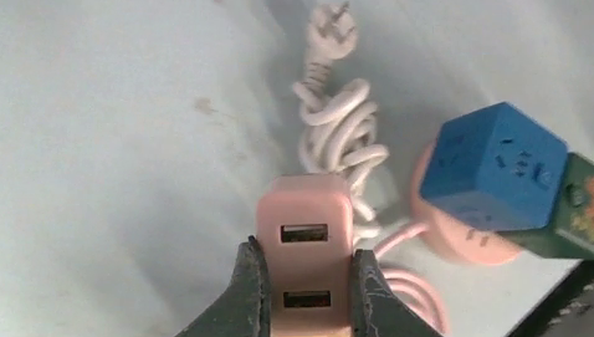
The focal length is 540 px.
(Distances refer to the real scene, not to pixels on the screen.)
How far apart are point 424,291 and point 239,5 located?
236 mm

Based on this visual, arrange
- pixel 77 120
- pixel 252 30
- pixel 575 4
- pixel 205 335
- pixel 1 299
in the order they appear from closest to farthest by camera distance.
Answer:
1. pixel 205 335
2. pixel 1 299
3. pixel 77 120
4. pixel 252 30
5. pixel 575 4

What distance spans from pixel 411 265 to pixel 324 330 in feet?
0.841

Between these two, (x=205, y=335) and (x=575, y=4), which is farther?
(x=575, y=4)

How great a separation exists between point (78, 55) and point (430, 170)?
228 millimetres

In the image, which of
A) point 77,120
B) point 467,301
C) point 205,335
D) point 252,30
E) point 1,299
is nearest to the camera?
point 205,335

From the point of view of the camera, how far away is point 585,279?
0.435 metres

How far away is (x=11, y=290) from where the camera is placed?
0.300 m

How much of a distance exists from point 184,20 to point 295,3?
0.255 ft

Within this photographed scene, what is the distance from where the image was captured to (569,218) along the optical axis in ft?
1.040

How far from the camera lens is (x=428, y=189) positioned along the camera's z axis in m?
0.342

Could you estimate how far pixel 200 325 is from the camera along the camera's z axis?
90 millimetres

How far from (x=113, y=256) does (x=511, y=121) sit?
24.8 cm

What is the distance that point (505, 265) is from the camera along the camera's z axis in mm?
409

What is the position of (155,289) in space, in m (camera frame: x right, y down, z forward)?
(-0.085, 0.073, 0.324)

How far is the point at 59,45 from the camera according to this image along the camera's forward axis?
32.4 centimetres

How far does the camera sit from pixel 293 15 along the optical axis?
1.229ft

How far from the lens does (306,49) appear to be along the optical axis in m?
0.364

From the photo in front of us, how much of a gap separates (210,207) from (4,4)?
0.539ft

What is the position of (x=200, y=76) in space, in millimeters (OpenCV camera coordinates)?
(-61, -58, 348)

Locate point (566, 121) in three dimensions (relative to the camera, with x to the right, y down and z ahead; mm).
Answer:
(230, -40, 445)

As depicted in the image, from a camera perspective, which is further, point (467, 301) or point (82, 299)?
point (467, 301)

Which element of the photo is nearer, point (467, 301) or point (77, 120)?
point (77, 120)
